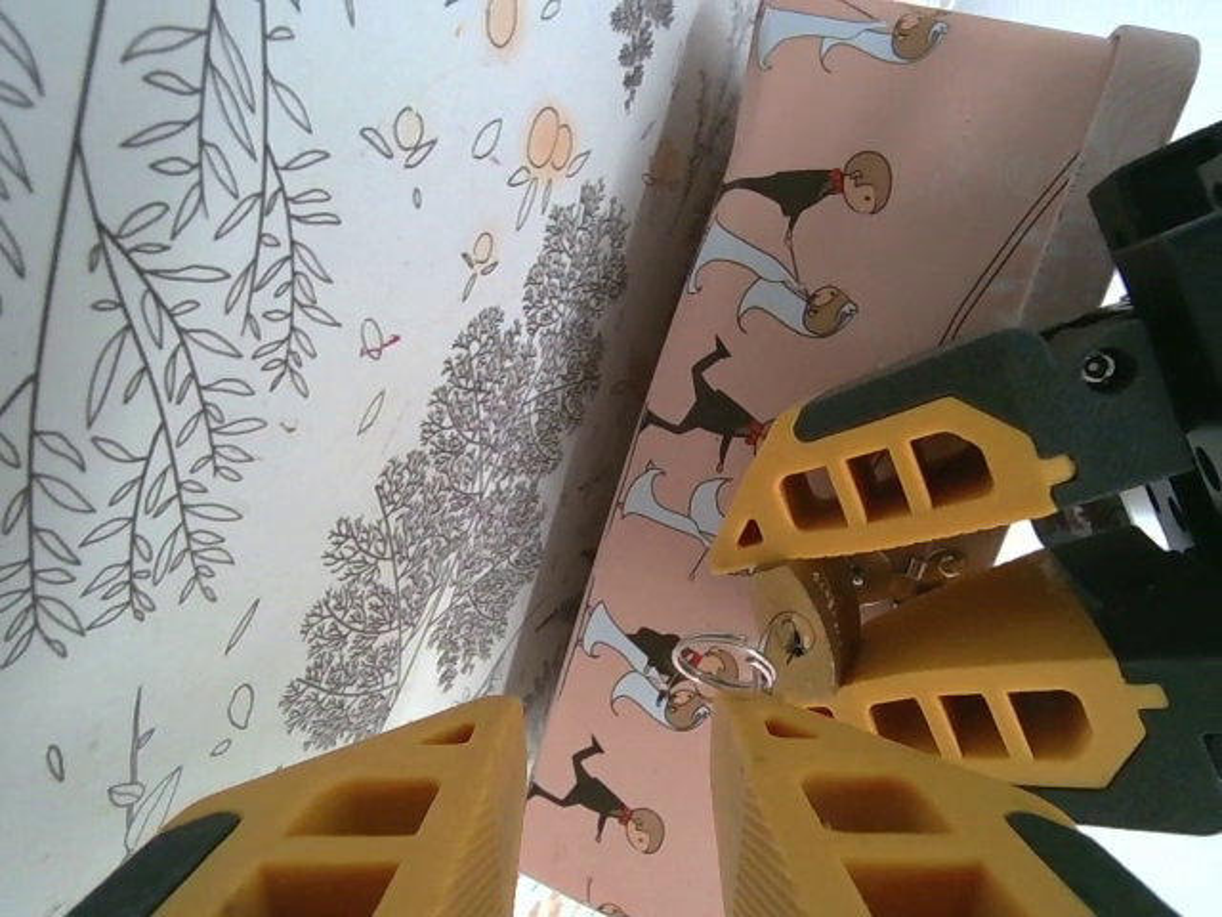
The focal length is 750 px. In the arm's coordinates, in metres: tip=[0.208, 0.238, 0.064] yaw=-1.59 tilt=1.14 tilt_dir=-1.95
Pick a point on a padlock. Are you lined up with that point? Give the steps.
Padlock: at (787, 633)
Where the gripper would land if lowered straight down: (273, 569)
Error right in the picture ≈ 0.039 m
Error up in the picture ≈ -0.025 m
Picture right, in the arm's axes = (cos(yaw), sin(yaw)) = (cos(-1.59), sin(-1.59)) = (-0.019, -1.000)
Picture up, in the arm's axes = (-sin(yaw), cos(yaw)) = (1.000, -0.019)
Move = error right × picture right + error up × picture up = 0.039 × (-0.019, -1.000) + (-0.025) × (1.000, -0.019) = (-0.026, -0.039) m
Goal = tip + move = (0.208, 0.238) + (-0.026, -0.039) = (0.182, 0.199) m
Distance to move = √((-0.026)² + (-0.039)²) = 0.047 m
Lined up (within 0.02 m)? 0.047 ≥ 0.02, so no
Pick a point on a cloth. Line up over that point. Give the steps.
Cloth: at (289, 383)
Where the gripper would land if lowered straight down: (273, 569)
Error right in the picture ≈ 0.014 m
Error up in the picture ≈ 0.025 m
Picture right, in the arm's axes = (cos(yaw), sin(yaw)) = (cos(-1.59), sin(-1.59)) = (-0.019, -1.000)
Picture up, in the arm's axes = (-sin(yaw), cos(yaw)) = (1.000, -0.019)
Move = error right × picture right + error up × picture up = 0.014 × (-0.019, -1.000) + 0.025 × (1.000, -0.019) = (0.025, -0.014) m
Goal = tip + move = (0.208, 0.238) + (0.025, -0.014) = (0.233, 0.224) m
Distance to move = √(0.025² + (-0.014)²) = 0.029 m
Lined up before the move (within 0.02 m)? 0.029 ≥ 0.02, so no
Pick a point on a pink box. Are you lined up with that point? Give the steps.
Pink box: at (841, 230)
Where the gripper would land if lowered straight down: (273, 569)
Error right in the picture ≈ 0.117 m
Error up in the picture ≈ 0.010 m
Picture right, in the arm's axes = (cos(yaw), sin(yaw)) = (cos(-1.59), sin(-1.59)) = (-0.019, -1.000)
Picture up, in the arm's axes = (-sin(yaw), cos(yaw)) = (1.000, -0.019)
Move = error right × picture right + error up × picture up = 0.117 × (-0.019, -1.000) + 0.010 × (1.000, -0.019) = (0.008, -0.117) m
Goal = tip + move = (0.208, 0.238) + (0.008, -0.117) = (0.216, 0.121) m
Distance to move = √(0.008² + (-0.117)²) = 0.117 m
Lined up (within 0.02 m)? 0.117 ≥ 0.02, so no
